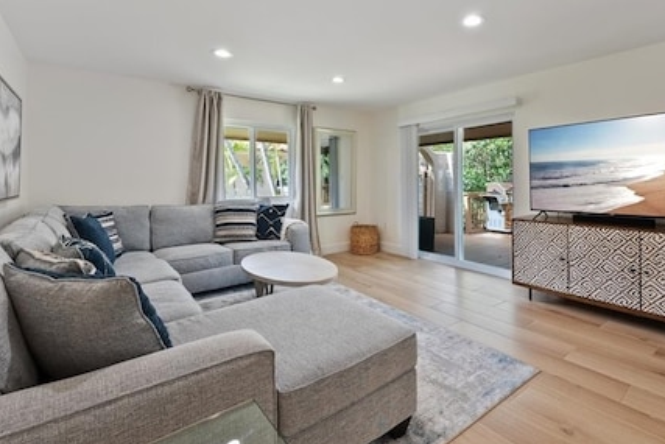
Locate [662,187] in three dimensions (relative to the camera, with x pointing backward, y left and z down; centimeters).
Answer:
(-232, -245, -25)

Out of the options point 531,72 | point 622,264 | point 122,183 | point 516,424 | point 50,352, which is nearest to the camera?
point 50,352

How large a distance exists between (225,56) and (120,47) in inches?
31.7

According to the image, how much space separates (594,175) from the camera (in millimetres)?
2701

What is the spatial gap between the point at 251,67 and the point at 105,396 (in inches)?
125

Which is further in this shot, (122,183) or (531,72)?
(122,183)

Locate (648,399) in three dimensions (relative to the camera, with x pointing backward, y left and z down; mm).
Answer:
(-1757, -1648, 910)

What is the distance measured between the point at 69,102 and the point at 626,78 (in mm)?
5223

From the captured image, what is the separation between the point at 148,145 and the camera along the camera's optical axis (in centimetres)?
430

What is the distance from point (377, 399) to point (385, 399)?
0.04 metres

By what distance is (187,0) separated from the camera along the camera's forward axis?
7.20 feet

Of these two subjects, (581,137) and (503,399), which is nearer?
(503,399)

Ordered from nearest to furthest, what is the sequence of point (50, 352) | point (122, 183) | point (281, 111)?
1. point (50, 352)
2. point (122, 183)
3. point (281, 111)

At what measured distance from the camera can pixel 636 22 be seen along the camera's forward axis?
2080 mm

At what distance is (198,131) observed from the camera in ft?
14.5

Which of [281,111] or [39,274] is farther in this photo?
[281,111]

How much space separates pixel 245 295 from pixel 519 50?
3314 millimetres

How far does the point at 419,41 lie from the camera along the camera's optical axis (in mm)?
2608

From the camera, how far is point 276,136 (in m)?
5.18

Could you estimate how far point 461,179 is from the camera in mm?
4311

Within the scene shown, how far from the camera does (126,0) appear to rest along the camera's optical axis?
225 cm

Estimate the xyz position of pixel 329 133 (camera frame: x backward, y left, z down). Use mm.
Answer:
(-5510, -6, -1416)

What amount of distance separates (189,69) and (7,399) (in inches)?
133
